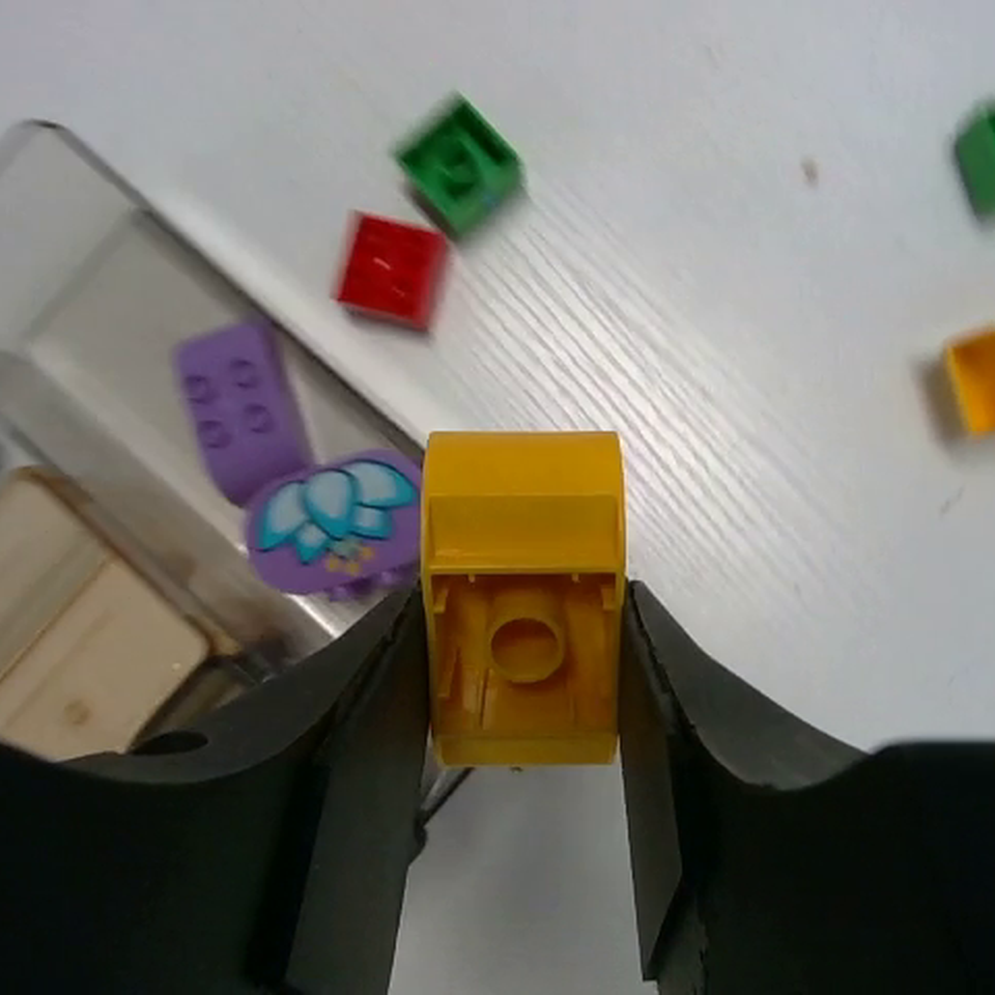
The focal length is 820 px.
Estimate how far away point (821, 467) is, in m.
0.287
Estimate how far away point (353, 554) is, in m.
0.257
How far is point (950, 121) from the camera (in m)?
0.289
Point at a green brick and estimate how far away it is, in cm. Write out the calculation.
Position in the image: (463, 166)
Edges: (421, 126), (494, 206)
Span in pixels = sqrt((494 - 421)^2 + (206 - 126)^2) = 108 px
True span ≈ 3.5 cm
Depth = focal length * true span / span in pixels = 820 * 3.5 / 108 = 26.6 cm
